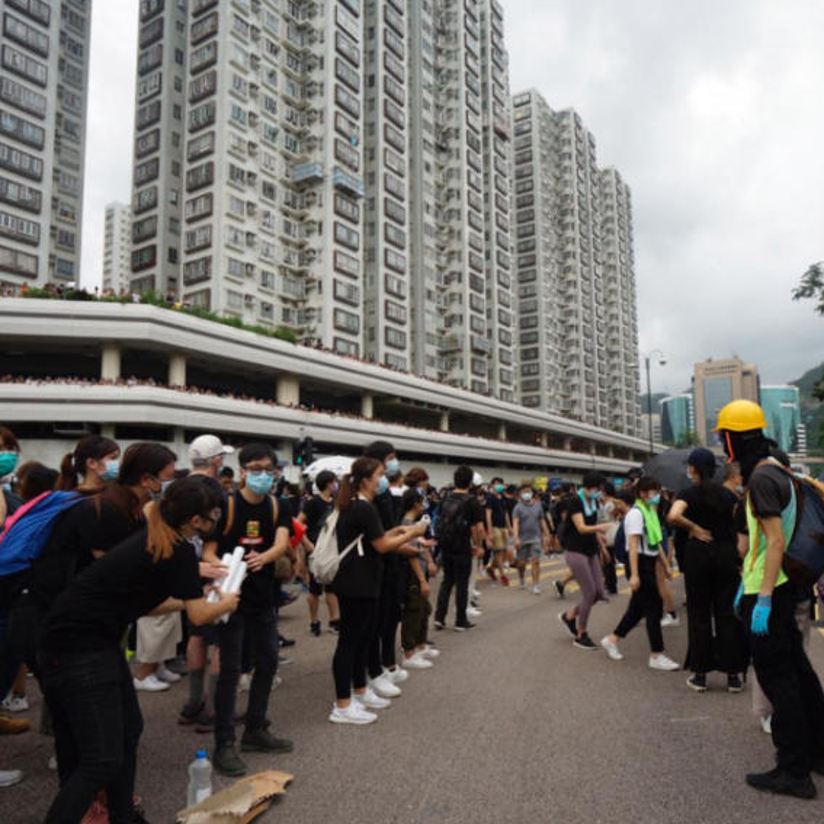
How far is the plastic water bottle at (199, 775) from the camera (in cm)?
335.0
